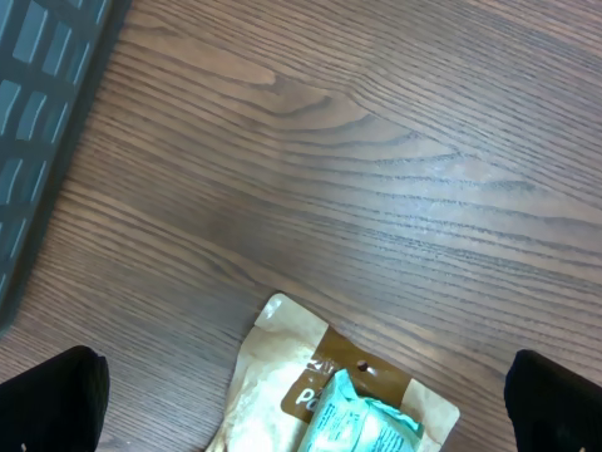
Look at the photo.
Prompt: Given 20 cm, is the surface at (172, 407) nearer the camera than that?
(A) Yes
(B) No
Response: (B)

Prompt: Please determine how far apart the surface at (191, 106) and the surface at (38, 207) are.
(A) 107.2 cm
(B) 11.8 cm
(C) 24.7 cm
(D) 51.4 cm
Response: (B)

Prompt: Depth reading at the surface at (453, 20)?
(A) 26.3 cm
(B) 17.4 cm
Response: (A)

